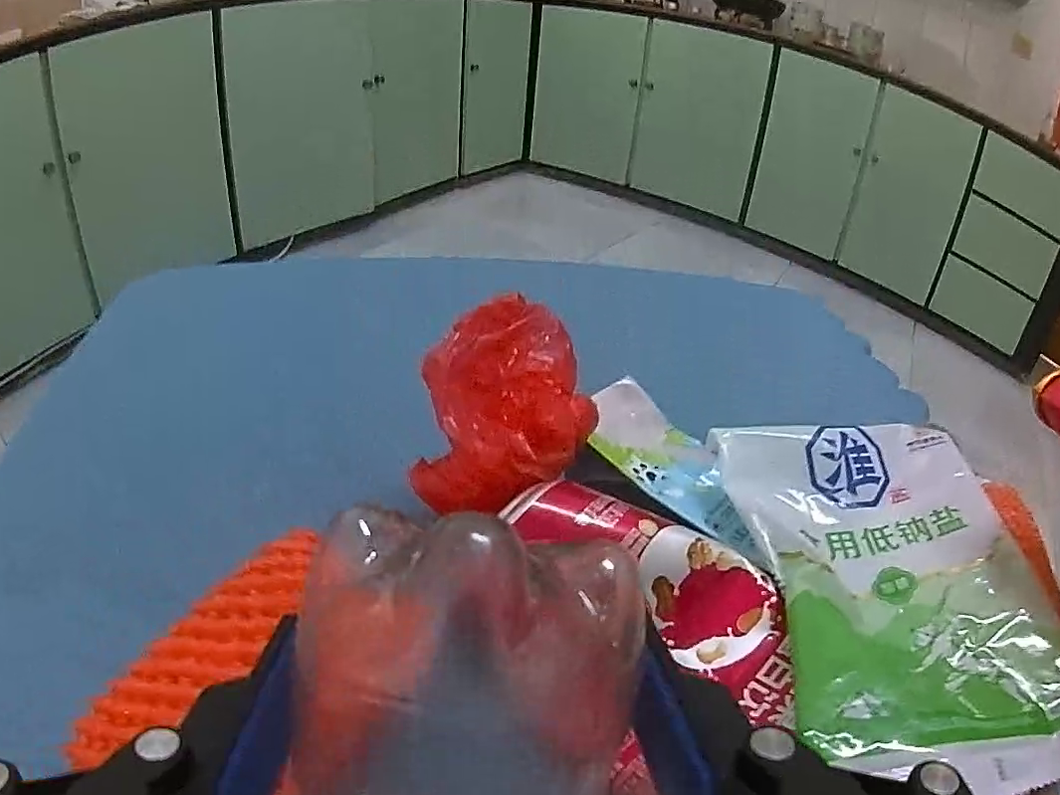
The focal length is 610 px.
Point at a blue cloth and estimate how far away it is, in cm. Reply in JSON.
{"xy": [227, 406], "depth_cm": 30.9}
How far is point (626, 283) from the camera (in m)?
0.428
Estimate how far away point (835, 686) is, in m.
0.150
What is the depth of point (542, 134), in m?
2.204
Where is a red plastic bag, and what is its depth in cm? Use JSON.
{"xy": [515, 420], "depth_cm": 20.5}
